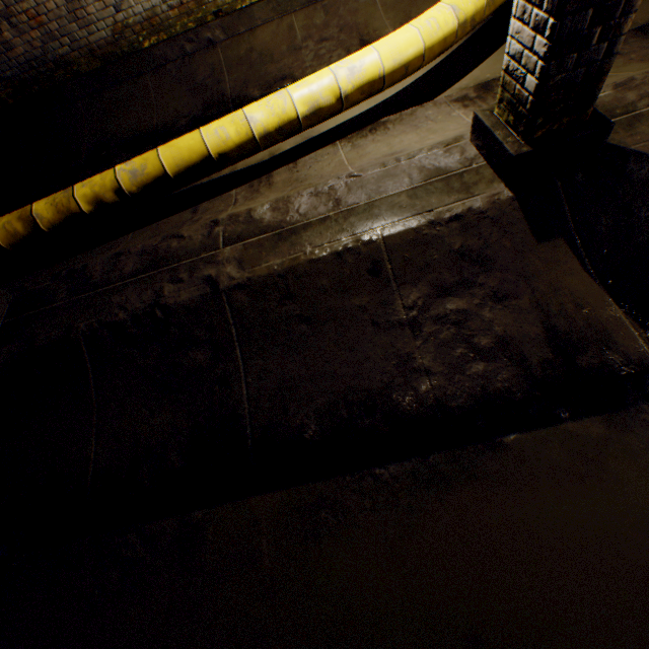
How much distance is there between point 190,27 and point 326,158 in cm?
386

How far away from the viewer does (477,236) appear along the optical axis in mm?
2287

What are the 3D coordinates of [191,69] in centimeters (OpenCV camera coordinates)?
(-214, -409, 520)

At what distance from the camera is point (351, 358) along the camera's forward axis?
7.50ft

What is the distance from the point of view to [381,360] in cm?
224

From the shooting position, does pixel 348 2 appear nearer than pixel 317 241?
No

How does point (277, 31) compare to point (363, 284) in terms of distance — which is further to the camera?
point (277, 31)

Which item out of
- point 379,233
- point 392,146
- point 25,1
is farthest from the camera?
point 25,1

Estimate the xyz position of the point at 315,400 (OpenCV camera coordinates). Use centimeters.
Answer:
(-6, 52, 223)

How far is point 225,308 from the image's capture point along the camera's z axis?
98.5 inches

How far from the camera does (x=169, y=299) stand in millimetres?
2578

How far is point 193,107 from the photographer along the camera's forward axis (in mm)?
5012

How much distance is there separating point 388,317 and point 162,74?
5.84 meters

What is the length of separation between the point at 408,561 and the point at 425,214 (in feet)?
7.24

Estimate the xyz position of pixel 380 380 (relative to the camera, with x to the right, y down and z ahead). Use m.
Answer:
(0.38, 0.38, 2.19)

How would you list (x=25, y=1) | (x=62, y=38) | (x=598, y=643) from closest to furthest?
(x=598, y=643) < (x=25, y=1) < (x=62, y=38)

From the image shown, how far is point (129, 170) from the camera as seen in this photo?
3.30 m

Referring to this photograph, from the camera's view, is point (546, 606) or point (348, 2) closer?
point (546, 606)

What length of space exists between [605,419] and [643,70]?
2969 millimetres

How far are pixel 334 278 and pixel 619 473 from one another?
6.62 feet

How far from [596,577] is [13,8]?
28.2 ft

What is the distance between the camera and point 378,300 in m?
2.35

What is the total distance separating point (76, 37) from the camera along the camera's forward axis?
4930 millimetres
